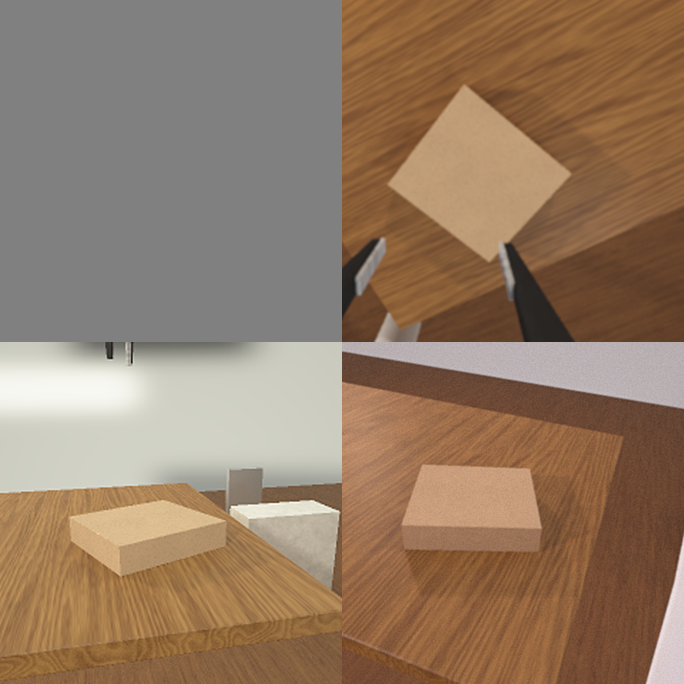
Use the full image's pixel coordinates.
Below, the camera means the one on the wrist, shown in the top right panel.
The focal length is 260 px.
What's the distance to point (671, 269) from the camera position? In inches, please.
The depth is 65.2 inches.
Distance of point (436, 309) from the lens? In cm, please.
Approximately 47.0 centimeters.
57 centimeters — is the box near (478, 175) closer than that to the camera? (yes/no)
yes
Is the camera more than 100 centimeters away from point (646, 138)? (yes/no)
no
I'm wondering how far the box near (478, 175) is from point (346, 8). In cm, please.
About 31.7 centimeters apart.
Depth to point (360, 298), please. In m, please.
Depth: 1.450 meters.
